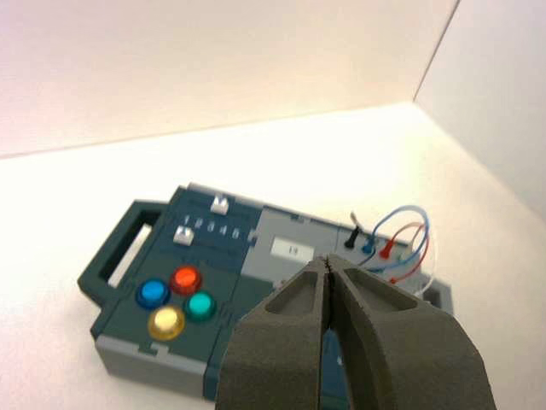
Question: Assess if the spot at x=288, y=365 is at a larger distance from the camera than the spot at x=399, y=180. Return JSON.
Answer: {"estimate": false}

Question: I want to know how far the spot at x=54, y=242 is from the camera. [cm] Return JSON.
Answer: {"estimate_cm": 49.1}

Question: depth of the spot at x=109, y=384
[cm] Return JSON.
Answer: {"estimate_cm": 38.8}

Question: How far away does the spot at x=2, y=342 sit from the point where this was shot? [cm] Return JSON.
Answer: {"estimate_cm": 40.2}

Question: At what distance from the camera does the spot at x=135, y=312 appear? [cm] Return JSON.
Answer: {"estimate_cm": 35.5}

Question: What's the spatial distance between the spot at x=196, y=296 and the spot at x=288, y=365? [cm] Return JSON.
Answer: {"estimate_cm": 31.2}

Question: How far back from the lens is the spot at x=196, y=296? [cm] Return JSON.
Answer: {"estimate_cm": 36.7}

